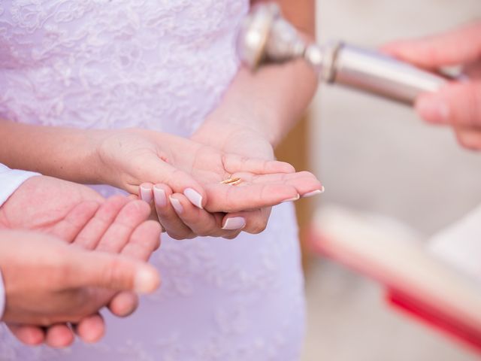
[request] Along the viewing direction, how far away is the silver metal microphone, in inches?
[reply] around 27.0 in
